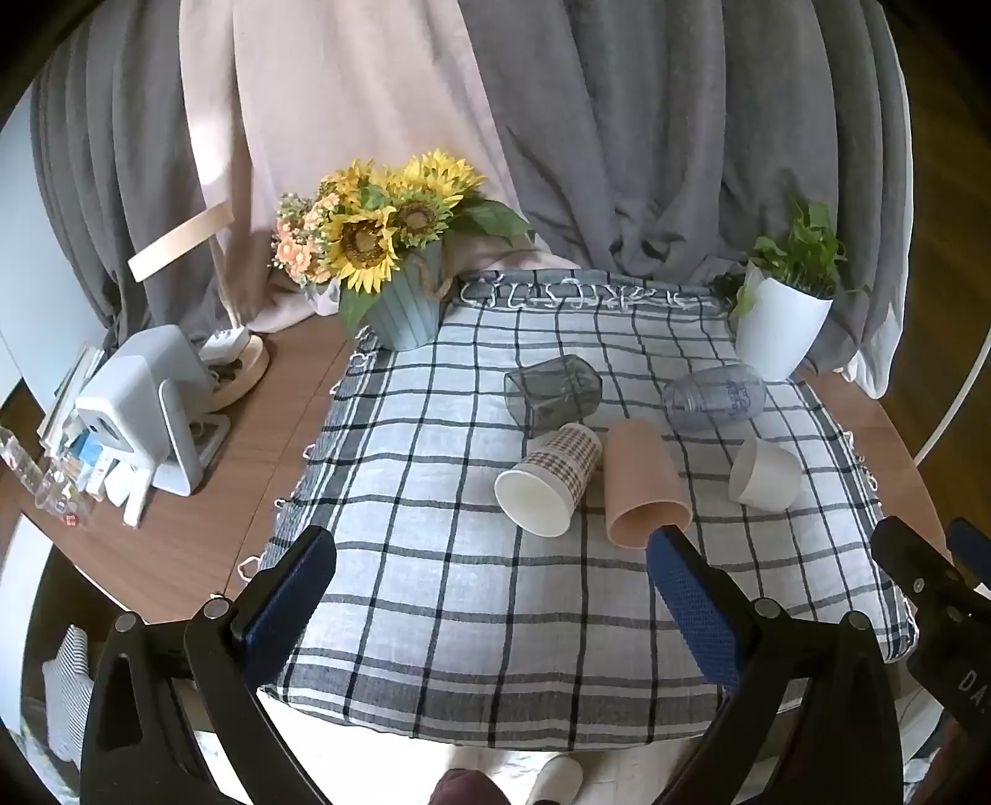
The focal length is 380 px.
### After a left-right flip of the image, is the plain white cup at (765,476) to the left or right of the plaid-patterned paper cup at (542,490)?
Left

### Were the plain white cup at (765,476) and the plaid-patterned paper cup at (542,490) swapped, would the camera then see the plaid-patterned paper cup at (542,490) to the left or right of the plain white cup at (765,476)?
Right

